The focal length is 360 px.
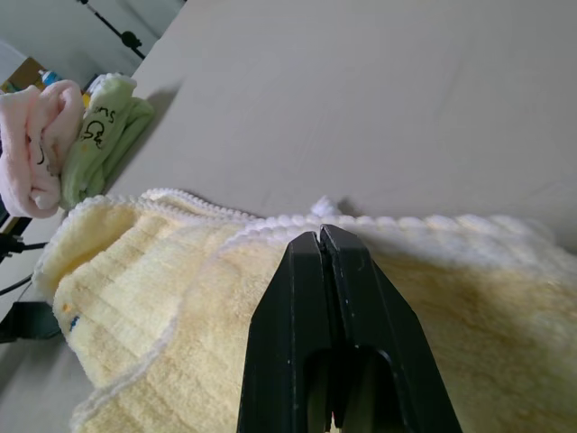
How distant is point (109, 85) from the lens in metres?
0.40

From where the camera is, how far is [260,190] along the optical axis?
20.5 centimetres

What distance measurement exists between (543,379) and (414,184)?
3.17 inches

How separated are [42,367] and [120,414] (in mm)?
201

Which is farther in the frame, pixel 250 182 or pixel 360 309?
pixel 250 182

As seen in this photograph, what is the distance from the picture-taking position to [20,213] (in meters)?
0.38

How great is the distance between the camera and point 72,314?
0.20 m

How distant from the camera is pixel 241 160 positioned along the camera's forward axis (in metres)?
0.24

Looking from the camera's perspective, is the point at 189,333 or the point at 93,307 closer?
the point at 189,333

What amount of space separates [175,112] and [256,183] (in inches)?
8.69

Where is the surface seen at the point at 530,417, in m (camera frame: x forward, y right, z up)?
(0.071, 0.049, -0.041)

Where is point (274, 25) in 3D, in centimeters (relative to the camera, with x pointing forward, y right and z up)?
(32.2, -0.9, 17.3)

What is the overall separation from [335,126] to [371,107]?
2.1 centimetres

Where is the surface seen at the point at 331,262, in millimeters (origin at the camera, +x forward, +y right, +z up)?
(77, 10, -10)

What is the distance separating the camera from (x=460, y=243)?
8.9 cm

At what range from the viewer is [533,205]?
104 mm

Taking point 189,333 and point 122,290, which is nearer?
point 189,333

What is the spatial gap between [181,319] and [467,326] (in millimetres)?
95

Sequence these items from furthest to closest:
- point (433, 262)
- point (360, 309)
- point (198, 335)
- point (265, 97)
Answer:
1. point (265, 97)
2. point (198, 335)
3. point (433, 262)
4. point (360, 309)

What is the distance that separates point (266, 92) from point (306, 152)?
9.4 centimetres

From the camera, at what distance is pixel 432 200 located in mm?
129

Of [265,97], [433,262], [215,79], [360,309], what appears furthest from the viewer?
[215,79]

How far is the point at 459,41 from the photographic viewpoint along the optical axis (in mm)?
161
